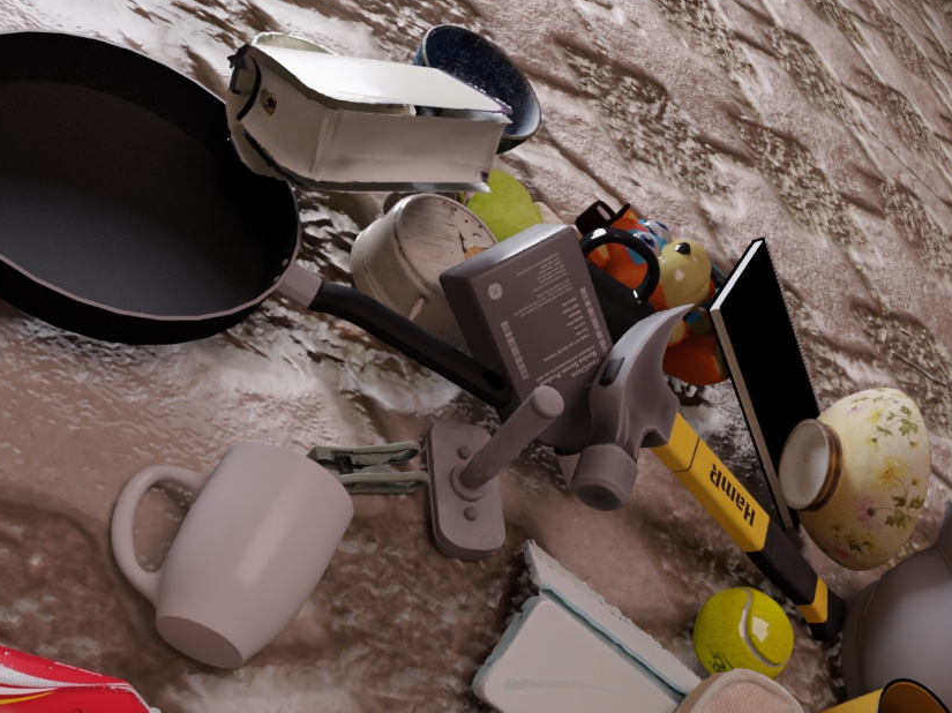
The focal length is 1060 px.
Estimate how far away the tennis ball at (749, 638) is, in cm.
71.2
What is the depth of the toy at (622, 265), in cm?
86.6
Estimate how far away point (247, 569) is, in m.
0.470
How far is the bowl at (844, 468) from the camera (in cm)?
82.0
